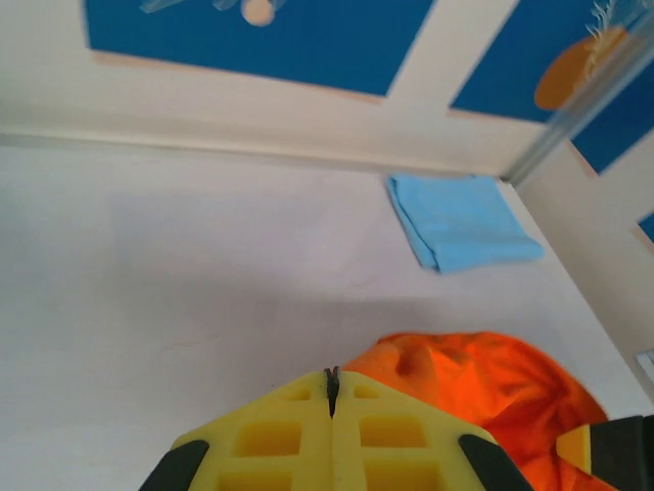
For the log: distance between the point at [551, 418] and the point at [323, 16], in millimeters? about 515 mm
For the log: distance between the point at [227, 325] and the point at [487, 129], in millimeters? about 605 mm
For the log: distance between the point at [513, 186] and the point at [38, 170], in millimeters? about 868 mm
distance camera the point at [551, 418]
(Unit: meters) about 0.351 m
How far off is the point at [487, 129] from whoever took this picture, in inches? about 30.1 in
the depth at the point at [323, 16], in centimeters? about 51.2 cm
